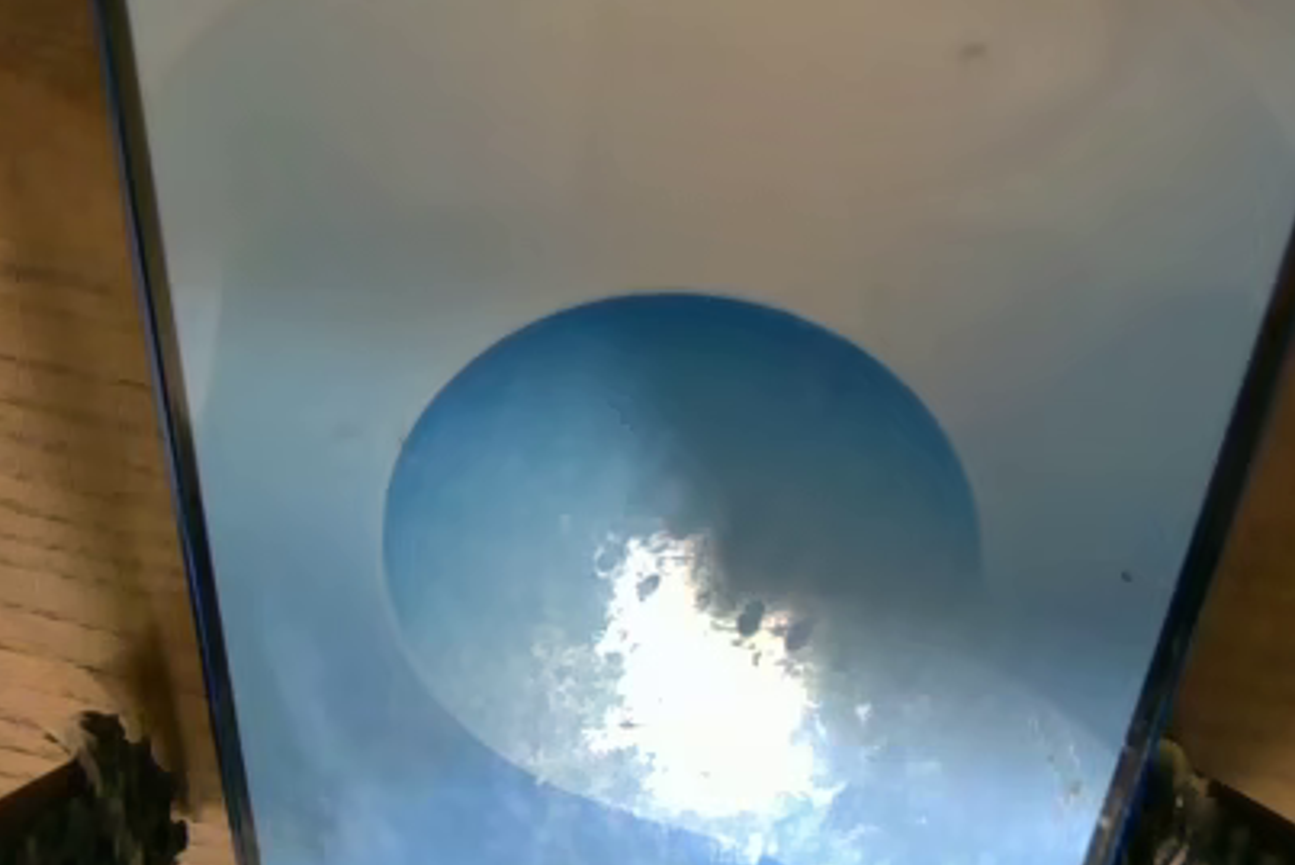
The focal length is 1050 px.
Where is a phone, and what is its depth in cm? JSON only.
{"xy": [737, 207], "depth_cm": 7.2}
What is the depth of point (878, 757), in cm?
9.1
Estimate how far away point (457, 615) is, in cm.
8.8
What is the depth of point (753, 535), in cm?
8.2
